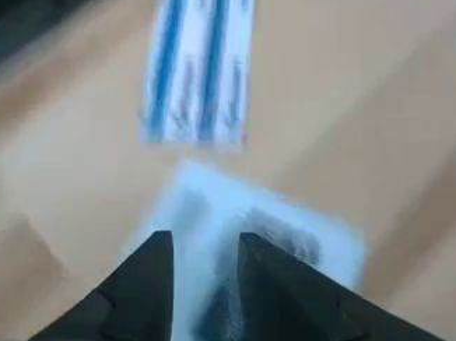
Query: How close are the fingertips to the blue-striped strip packet at (x=197, y=71), distance-wise? (Unit: meters) Answer in JSON.
Result: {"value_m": 0.069}
